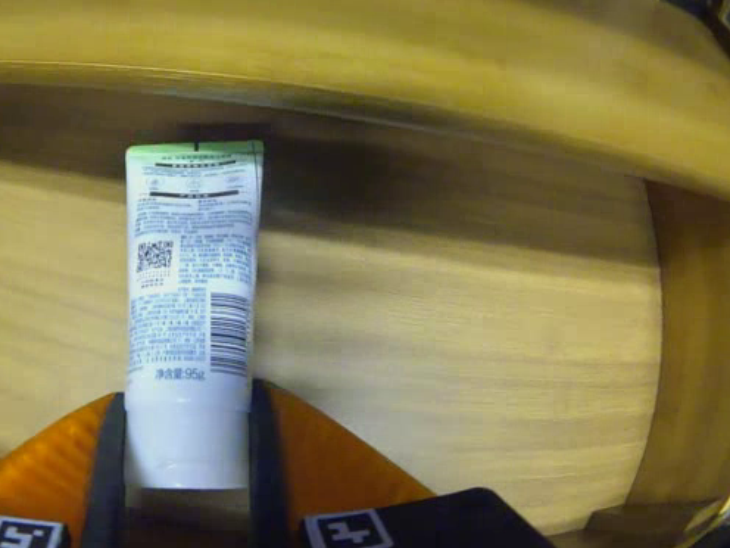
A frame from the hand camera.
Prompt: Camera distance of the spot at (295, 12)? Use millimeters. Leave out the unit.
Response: 177

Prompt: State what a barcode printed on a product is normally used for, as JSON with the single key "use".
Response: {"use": "identifying the product when it is scanned"}

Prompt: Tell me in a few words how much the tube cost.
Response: Can't tell from the photo.

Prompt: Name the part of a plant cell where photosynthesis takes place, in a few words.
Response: The chloroplast

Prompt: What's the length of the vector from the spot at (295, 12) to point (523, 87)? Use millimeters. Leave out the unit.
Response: 104

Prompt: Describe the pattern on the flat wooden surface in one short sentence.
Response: It has a light wood grain with soft streaks running across it.

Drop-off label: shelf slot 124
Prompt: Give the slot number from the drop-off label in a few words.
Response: Slot 124

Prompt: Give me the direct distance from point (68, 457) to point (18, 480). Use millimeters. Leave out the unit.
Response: 16

